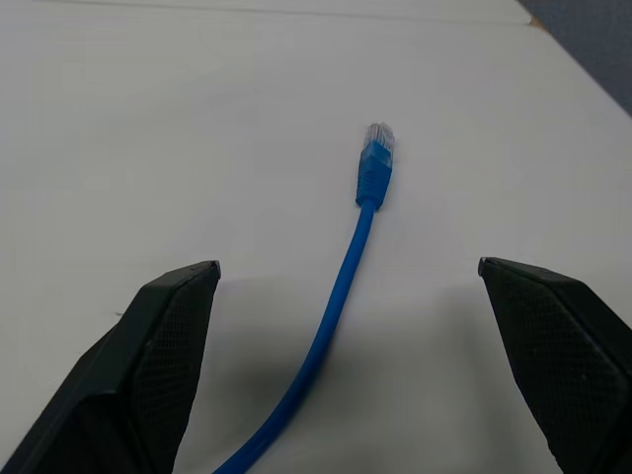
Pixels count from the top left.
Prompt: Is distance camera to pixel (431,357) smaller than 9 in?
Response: Yes

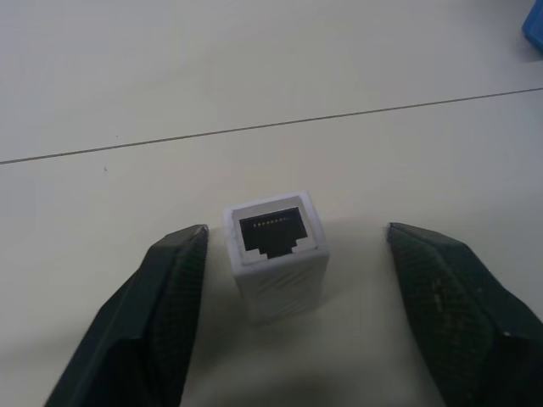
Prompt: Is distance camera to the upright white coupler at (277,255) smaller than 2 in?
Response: No

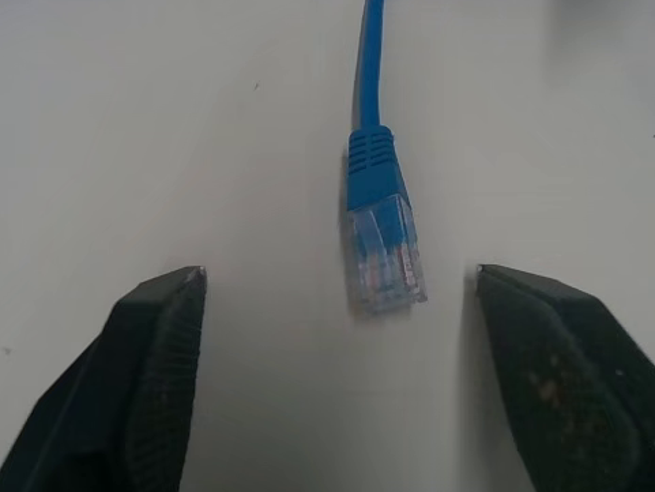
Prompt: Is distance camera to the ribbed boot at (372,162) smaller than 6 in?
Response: Yes

